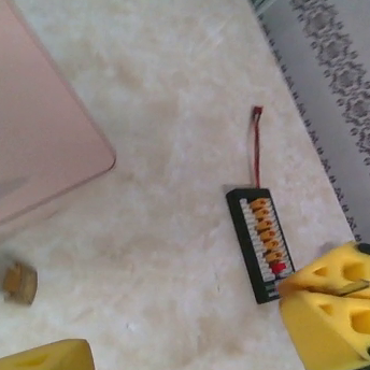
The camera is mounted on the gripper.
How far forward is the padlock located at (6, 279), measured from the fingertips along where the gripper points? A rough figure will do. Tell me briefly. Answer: Around 19 cm to go.
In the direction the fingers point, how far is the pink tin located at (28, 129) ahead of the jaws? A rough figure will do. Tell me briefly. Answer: Estimated 22 cm.
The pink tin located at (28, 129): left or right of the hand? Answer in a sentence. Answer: I'm going with left.
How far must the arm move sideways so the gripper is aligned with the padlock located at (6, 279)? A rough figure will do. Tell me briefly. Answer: Should be 17 cm to the left.
